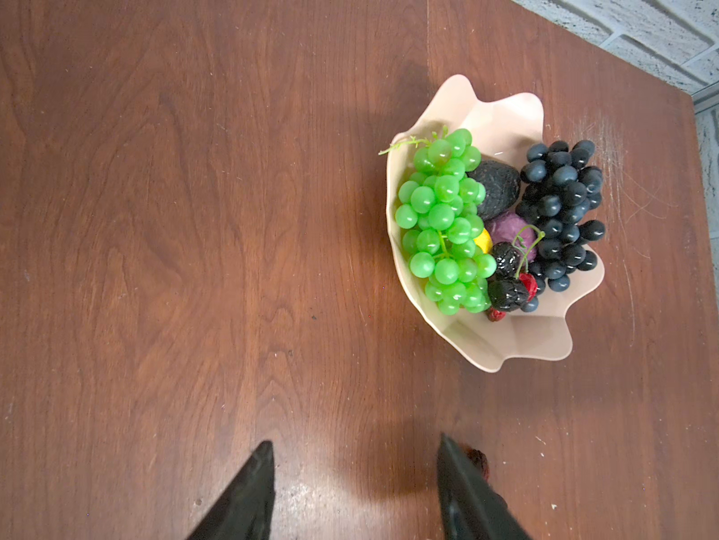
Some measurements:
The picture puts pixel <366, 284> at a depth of 28.2 centimetres.
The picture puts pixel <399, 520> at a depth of 26.6 centimetres.
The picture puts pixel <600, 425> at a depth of 37.7 centimetres.
